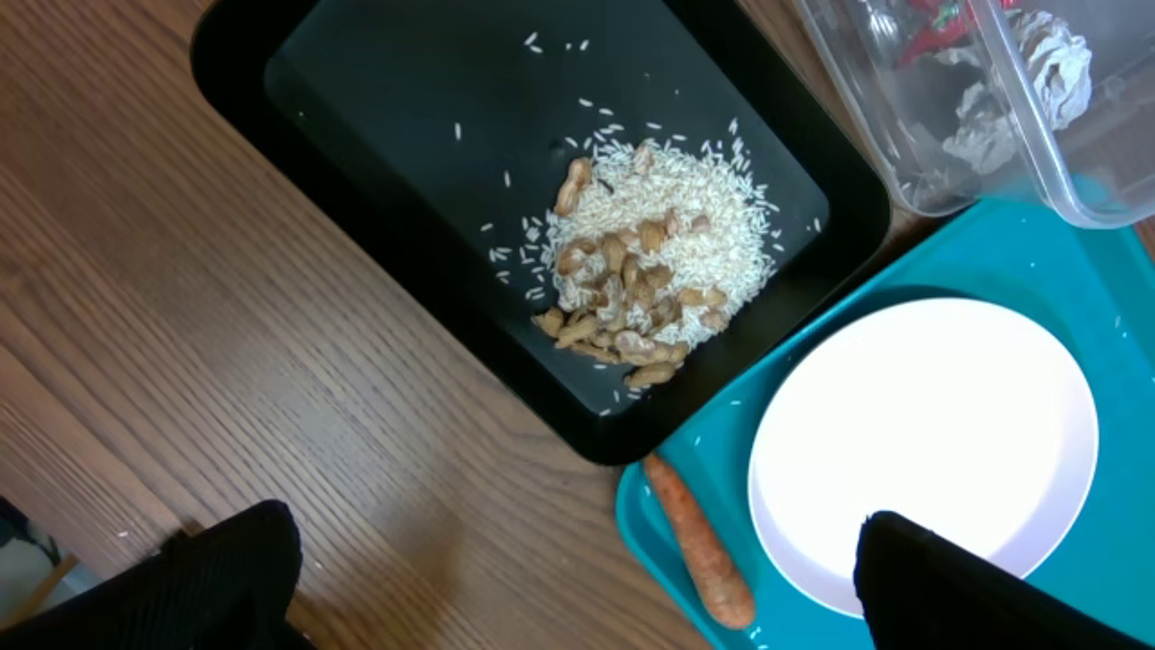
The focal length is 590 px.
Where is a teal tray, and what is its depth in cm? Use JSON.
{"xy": [1007, 259], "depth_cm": 30.3}
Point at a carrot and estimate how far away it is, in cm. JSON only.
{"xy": [724, 593], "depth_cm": 31.5}
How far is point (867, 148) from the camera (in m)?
0.288
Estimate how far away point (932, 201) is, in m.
0.291
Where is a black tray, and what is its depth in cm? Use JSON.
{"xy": [343, 80], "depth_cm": 27.6}
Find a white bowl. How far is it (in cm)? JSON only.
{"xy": [932, 423], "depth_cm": 32.2}
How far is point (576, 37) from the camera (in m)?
0.274
